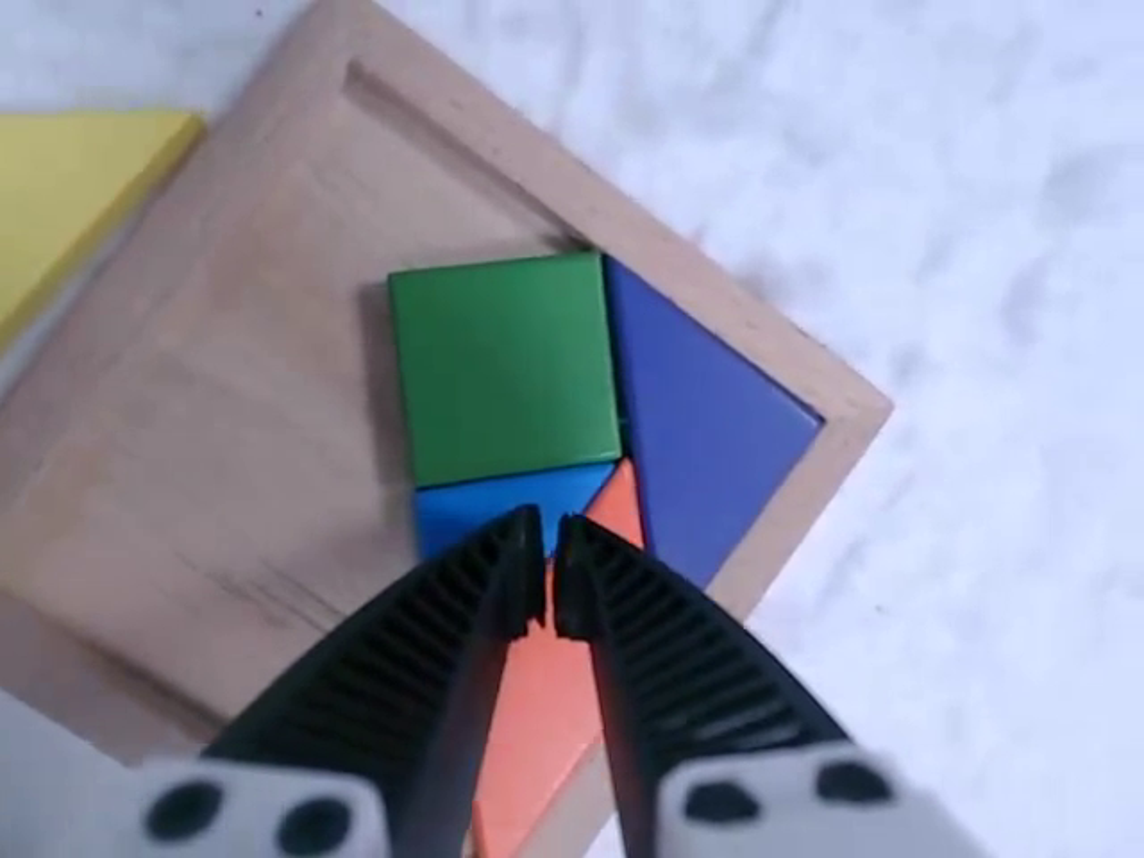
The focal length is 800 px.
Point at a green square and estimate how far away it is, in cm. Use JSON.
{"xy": [503, 340], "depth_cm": 13.3}
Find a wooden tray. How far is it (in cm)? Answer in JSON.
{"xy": [204, 481], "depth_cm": 13.5}
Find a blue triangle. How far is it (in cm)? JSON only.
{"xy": [717, 437], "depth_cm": 13.8}
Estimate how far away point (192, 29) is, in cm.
13.4
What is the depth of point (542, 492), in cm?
13.5
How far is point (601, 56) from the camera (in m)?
0.142
